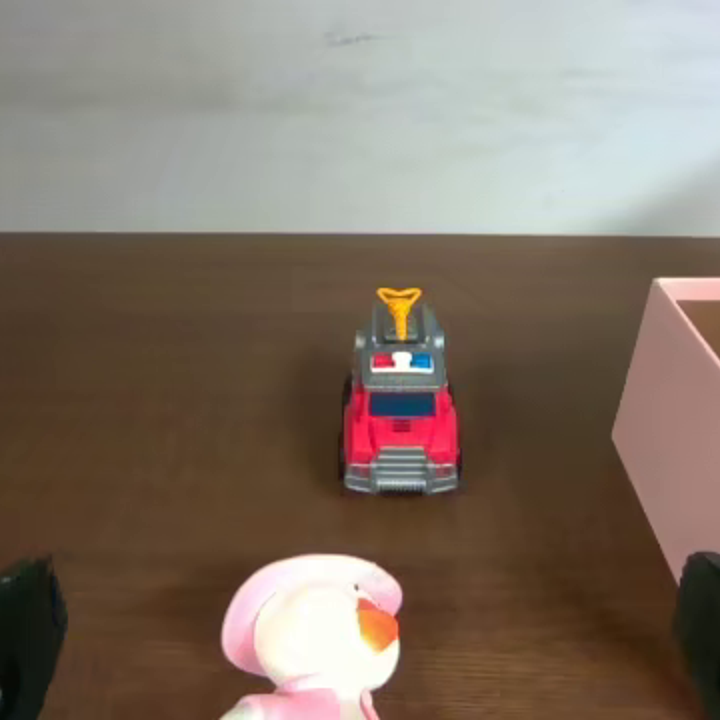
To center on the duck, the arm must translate left.
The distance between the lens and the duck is 23.0 centimeters.
